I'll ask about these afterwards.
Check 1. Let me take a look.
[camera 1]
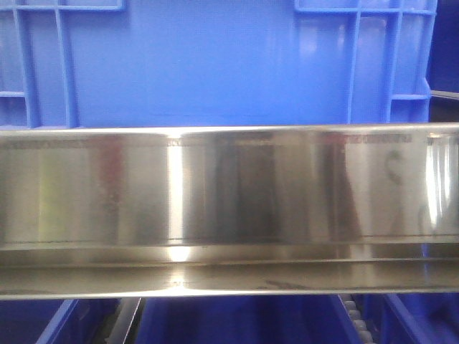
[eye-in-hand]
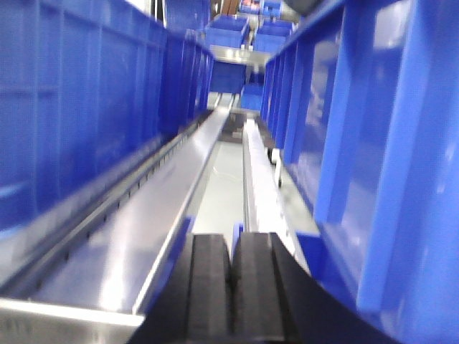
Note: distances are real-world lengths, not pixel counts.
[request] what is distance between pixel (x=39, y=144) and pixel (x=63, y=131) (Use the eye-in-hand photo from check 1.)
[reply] 2.9 centimeters
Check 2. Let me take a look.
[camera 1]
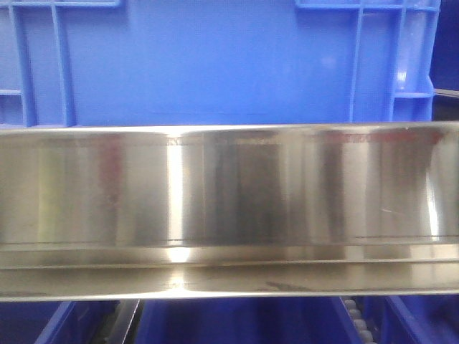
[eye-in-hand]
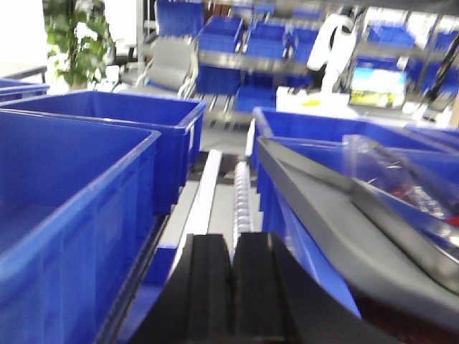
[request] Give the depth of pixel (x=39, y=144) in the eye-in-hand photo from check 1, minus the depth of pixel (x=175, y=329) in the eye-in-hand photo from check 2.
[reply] 16.2 centimeters
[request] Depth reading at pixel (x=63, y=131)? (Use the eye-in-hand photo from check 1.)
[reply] 26.6 centimeters
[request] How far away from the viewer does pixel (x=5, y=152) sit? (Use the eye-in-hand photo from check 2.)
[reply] 59.2 centimeters
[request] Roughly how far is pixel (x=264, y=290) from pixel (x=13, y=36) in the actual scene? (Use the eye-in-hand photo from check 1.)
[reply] 20.4 centimeters
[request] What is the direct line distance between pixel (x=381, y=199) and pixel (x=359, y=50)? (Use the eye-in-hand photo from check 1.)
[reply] 10.5 centimeters
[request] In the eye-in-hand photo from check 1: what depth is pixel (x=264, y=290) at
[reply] 8.1 centimeters
